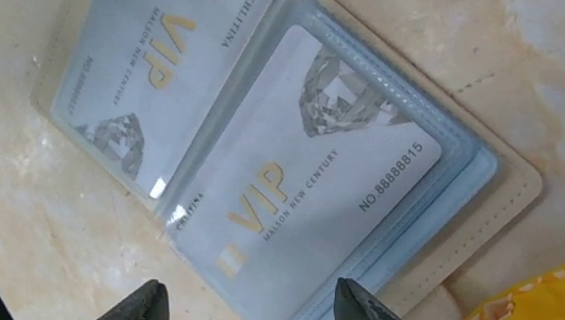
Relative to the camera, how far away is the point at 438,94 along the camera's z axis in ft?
0.478

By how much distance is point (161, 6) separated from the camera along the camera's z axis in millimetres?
173

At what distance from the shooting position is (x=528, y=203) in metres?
0.141

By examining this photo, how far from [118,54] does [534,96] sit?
0.426 feet

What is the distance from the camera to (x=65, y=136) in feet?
0.709

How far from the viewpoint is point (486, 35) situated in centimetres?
13.9

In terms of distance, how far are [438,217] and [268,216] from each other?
0.053 metres

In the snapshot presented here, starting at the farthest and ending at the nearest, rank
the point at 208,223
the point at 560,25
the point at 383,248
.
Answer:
1. the point at 208,223
2. the point at 383,248
3. the point at 560,25

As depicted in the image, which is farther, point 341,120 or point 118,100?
point 118,100

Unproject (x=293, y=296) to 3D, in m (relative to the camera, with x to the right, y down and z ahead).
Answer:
(0.004, 0.044, 0.170)

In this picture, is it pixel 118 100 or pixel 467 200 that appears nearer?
pixel 467 200

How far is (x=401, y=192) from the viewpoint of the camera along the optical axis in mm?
145

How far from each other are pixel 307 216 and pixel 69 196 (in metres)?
0.116

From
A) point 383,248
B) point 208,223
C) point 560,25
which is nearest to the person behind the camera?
point 560,25

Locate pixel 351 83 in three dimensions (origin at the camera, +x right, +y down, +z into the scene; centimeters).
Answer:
(1.9, -2.0, 14.8)

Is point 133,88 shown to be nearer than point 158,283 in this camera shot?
No

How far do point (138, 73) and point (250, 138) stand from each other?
4.8 cm

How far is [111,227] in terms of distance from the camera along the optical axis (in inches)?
8.49

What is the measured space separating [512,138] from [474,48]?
0.083ft

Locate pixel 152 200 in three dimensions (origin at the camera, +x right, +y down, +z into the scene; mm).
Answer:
(-48, 15, 195)

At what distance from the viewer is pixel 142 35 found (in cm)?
17.9

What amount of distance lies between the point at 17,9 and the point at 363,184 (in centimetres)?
15.8

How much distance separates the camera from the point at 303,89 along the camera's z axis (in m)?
0.155
